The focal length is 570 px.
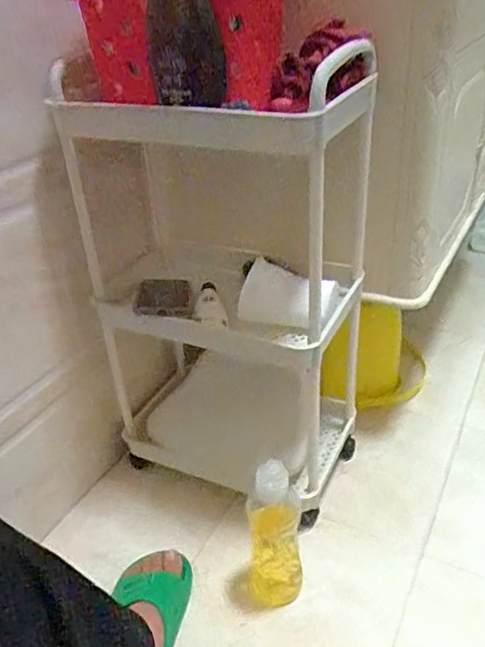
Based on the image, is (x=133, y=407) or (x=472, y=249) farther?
(x=472, y=249)

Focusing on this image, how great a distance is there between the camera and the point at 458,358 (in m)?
1.25

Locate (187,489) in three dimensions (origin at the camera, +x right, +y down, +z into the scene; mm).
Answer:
(-91, 276, 947)

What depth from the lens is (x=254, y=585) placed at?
2.594ft

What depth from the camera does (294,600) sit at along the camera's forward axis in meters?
0.78

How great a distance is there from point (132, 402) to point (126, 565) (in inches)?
11.21

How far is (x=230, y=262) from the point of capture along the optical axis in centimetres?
95.4

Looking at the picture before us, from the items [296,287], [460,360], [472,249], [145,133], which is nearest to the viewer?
[145,133]

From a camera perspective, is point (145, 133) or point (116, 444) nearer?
point (145, 133)

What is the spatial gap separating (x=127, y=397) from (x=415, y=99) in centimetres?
65.7

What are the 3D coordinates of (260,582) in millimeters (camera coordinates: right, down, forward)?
(25, 360, 790)

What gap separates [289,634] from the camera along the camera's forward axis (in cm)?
75.3

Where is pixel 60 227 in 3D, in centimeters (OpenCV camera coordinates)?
(-25.9, -13.6, 81.3)

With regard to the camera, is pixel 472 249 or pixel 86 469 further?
pixel 472 249

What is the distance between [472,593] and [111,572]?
508 millimetres

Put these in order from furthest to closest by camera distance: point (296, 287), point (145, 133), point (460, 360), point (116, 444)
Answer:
point (460, 360), point (116, 444), point (296, 287), point (145, 133)

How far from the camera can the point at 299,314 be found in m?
0.81

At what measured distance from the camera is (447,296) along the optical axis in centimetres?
142.9

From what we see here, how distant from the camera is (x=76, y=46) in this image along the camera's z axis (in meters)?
0.73

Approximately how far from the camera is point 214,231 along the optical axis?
2.979 feet

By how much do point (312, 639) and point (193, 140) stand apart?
0.65 meters

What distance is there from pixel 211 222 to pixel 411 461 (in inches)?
21.09

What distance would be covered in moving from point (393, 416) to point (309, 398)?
36.3 centimetres
